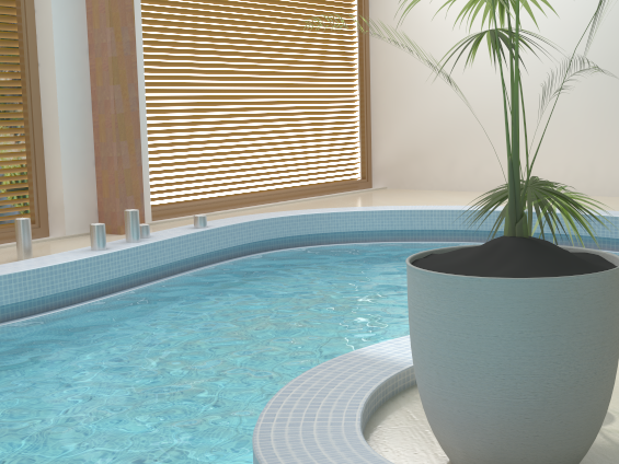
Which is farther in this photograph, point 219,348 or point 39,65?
point 39,65

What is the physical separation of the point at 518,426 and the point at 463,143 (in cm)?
973

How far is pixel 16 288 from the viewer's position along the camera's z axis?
650 centimetres

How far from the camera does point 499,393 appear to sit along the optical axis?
2.70 m

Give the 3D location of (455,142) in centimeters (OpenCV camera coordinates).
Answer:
(185, -113, 1229)

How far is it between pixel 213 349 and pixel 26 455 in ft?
5.76

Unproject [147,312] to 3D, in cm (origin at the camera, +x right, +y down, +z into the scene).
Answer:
(-111, 55, 671)

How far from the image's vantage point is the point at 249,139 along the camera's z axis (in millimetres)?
11397

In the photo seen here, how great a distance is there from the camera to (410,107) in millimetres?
12610

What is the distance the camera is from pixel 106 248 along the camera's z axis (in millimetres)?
7433

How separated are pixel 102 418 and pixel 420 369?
2.02m

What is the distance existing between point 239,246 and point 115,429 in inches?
191

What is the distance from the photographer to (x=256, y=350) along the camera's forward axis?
18.3ft

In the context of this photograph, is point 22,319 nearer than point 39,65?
Yes

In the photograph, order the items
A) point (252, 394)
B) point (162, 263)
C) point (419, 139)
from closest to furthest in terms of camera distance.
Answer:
point (252, 394) → point (162, 263) → point (419, 139)

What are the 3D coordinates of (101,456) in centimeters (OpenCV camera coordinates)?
(-84, 91, 394)

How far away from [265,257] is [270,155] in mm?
2981

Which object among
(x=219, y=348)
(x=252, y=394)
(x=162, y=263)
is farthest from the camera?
(x=162, y=263)

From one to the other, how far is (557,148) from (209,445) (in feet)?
27.5

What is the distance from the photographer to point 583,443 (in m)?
2.81

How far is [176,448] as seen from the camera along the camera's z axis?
4008 millimetres

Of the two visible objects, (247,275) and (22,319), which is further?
(247,275)

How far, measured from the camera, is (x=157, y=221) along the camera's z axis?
9612 mm
